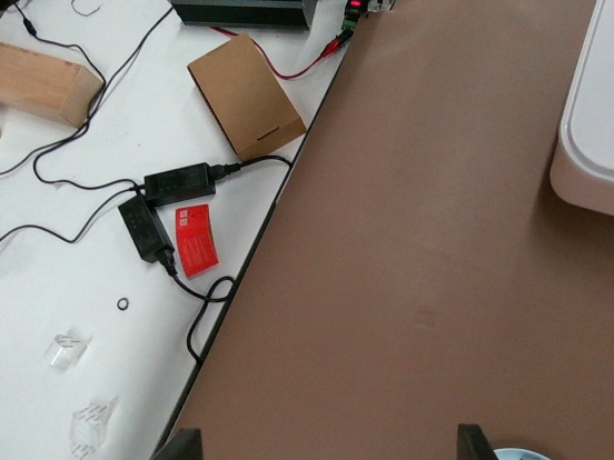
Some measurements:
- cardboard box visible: yes
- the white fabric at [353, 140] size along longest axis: no white fabric in this image
